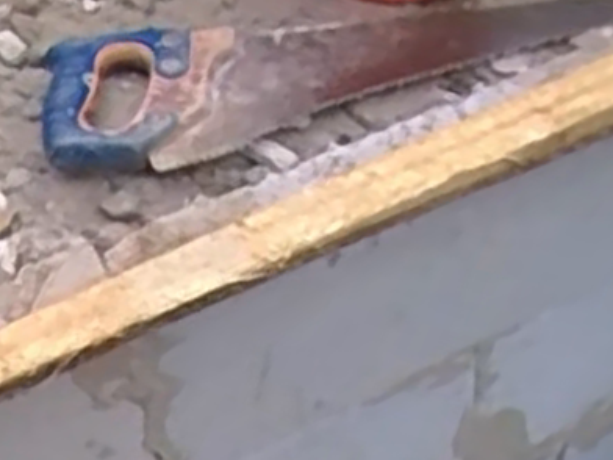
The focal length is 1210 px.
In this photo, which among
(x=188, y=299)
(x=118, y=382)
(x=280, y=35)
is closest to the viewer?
(x=188, y=299)

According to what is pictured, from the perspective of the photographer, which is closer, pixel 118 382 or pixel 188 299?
pixel 188 299

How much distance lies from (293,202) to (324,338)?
17.5cm

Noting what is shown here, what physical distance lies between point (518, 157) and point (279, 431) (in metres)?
0.291

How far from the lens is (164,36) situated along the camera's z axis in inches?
34.06

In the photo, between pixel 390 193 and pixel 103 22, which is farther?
pixel 103 22

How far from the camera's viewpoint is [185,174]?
81.6 centimetres

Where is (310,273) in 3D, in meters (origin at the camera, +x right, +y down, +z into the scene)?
(0.002, 0.028, 0.802)

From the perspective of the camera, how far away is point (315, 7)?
36.69 inches

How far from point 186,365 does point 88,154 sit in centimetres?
15.4

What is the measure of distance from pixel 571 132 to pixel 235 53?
0.799 ft

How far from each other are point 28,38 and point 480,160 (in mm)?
368

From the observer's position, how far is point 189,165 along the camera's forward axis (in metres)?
0.816

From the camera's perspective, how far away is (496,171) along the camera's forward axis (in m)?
0.768

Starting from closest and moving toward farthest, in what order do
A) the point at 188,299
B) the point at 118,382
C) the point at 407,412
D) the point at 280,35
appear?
1. the point at 188,299
2. the point at 118,382
3. the point at 280,35
4. the point at 407,412

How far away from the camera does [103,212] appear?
0.807 meters

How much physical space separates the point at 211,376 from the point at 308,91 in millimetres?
210

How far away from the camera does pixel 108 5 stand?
3.038ft

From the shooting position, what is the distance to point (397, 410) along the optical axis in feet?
3.200

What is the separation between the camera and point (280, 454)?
93.9 centimetres

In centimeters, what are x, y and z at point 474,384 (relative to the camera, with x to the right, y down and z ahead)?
(13.5, 12.3, 100.4)

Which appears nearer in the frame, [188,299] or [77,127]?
[188,299]

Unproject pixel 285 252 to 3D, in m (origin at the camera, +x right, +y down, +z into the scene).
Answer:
(-0.013, 0.013, 0.710)
